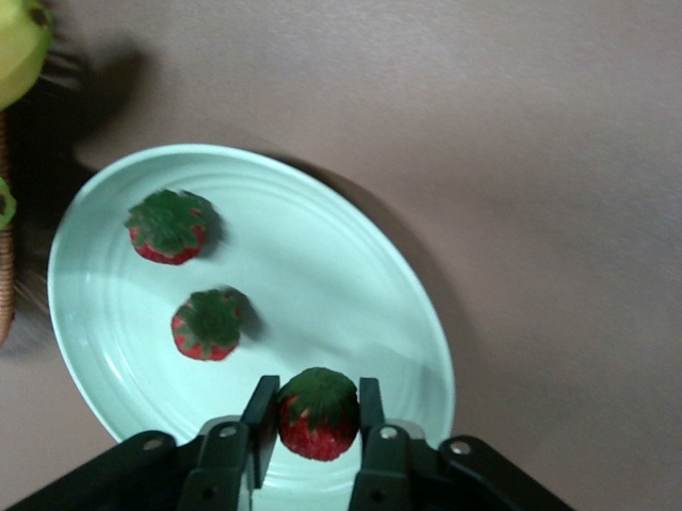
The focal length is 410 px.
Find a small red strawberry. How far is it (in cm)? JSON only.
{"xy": [166, 224], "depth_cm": 16.8}
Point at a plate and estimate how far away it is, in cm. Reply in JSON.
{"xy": [339, 303], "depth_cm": 18.4}
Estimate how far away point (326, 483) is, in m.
0.21
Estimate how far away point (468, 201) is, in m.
0.16
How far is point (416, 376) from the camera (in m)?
0.17
